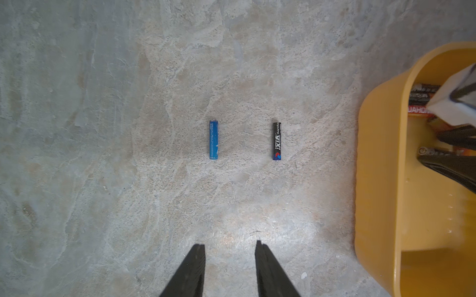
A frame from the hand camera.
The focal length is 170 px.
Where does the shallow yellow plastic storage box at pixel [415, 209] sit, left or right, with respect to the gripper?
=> Right
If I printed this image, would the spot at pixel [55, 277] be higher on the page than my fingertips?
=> No
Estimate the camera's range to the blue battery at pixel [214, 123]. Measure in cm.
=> About 19.0 cm
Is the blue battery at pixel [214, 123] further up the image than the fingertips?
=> Yes
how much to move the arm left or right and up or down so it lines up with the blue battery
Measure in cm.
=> Left 2.1 cm, then up 3.2 cm
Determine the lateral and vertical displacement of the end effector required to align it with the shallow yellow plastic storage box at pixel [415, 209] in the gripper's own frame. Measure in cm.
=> Right 23.1 cm, then down 6.5 cm
